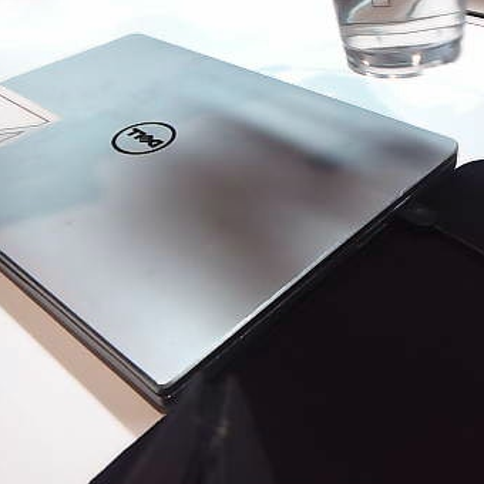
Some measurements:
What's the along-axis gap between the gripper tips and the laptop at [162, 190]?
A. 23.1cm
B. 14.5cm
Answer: A. 23.1cm
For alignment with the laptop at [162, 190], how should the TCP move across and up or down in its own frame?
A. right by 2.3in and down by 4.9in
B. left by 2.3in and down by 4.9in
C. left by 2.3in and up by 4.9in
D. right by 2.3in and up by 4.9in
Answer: B. left by 2.3in and down by 4.9in
